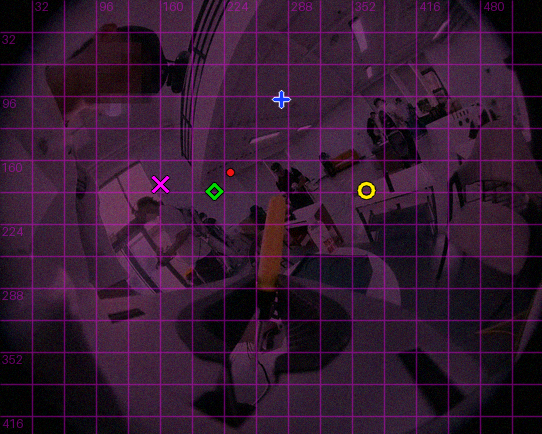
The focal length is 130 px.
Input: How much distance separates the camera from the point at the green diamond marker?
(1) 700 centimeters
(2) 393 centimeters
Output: 2
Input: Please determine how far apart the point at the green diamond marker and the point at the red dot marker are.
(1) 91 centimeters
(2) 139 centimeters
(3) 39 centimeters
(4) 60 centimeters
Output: 1
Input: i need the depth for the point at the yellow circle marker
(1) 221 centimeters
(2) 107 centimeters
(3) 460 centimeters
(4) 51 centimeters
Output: 2
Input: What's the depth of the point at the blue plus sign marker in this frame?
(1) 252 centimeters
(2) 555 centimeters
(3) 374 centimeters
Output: 1
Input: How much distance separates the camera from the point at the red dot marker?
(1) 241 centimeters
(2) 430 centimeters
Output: 2
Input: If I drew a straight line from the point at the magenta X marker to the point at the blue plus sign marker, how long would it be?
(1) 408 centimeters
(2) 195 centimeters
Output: 1
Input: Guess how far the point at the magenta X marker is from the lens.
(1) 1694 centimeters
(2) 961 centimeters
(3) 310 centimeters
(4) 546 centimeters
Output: 3
